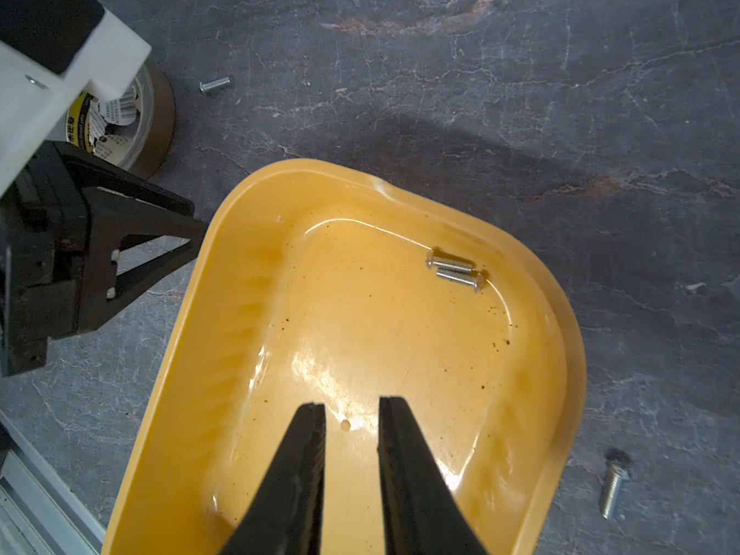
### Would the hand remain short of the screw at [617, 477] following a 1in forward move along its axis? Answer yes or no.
yes

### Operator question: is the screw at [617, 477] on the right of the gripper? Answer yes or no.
yes

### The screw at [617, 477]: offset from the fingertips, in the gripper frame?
right by 4.7in; down by 3.2in; forward by 1.5in

